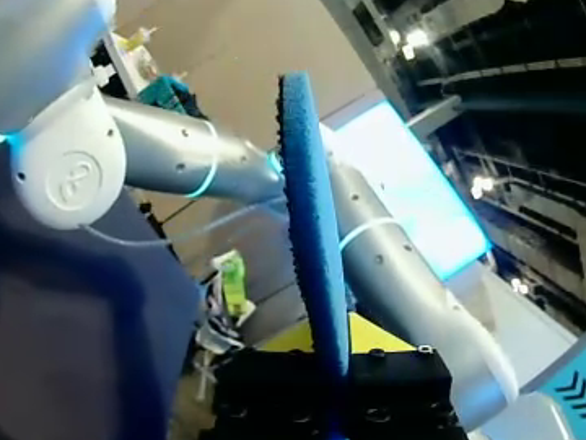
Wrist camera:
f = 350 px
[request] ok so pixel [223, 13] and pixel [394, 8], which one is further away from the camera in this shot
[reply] pixel [394, 8]
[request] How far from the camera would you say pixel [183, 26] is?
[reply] around 212 cm
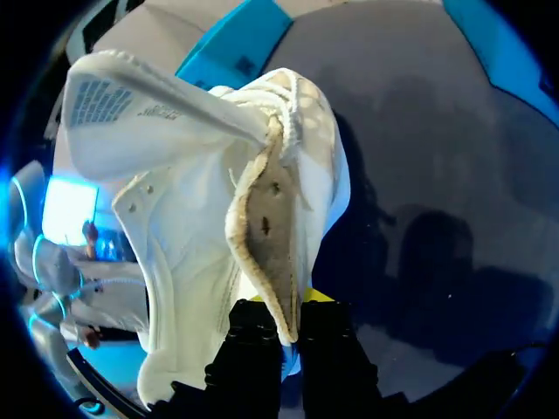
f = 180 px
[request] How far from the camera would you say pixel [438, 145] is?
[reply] around 12 cm
